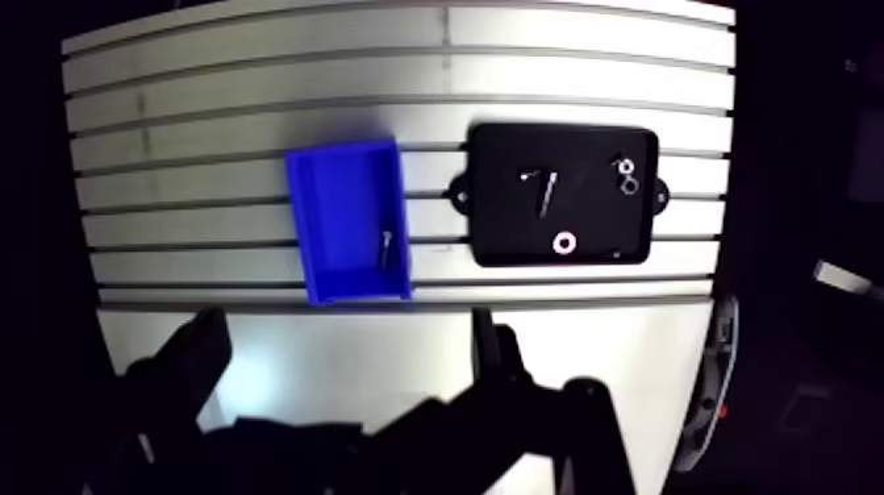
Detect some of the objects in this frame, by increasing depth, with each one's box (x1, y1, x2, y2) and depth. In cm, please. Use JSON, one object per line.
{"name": "metal nut", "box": [617, 158, 635, 175], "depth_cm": 50.9}
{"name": "metal nut", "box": [620, 175, 641, 196], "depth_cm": 51.4}
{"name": "black tray", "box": [449, 124, 668, 266], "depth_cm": 52.1}
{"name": "blue plastic bin", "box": [287, 141, 412, 305], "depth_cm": 52.9}
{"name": "metal nut", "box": [552, 230, 577, 255], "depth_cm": 53.9}

